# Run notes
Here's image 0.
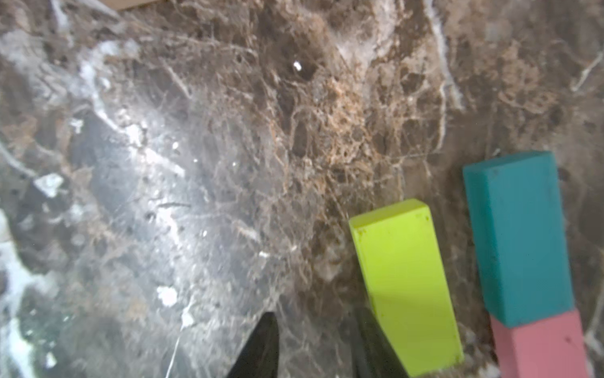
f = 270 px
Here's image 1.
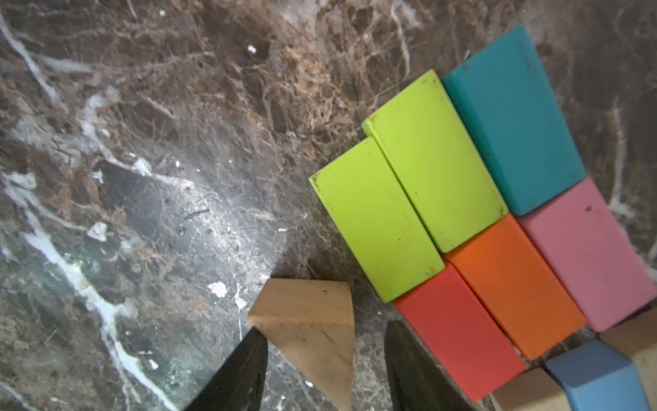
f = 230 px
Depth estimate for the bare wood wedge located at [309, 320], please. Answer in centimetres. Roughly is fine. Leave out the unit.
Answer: 9
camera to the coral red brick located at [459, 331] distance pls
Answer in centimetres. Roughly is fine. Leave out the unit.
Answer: 10
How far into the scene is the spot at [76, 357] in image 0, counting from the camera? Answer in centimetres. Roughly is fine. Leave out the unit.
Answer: 13
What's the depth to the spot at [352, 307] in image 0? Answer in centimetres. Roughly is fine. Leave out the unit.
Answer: 12
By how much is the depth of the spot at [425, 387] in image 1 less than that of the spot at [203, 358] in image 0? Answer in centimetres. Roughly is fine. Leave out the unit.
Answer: 6
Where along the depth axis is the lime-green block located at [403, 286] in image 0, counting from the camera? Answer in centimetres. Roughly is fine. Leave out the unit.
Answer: 10
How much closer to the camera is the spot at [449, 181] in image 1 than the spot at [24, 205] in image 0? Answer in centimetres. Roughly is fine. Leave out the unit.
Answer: 3
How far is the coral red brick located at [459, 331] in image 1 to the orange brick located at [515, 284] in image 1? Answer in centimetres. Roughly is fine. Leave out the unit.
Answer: 3
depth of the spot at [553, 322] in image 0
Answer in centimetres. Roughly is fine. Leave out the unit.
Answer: 11
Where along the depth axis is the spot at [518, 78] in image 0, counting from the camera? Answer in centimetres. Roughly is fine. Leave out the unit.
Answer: 10
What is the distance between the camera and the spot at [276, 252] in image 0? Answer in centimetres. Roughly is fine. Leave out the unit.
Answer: 12
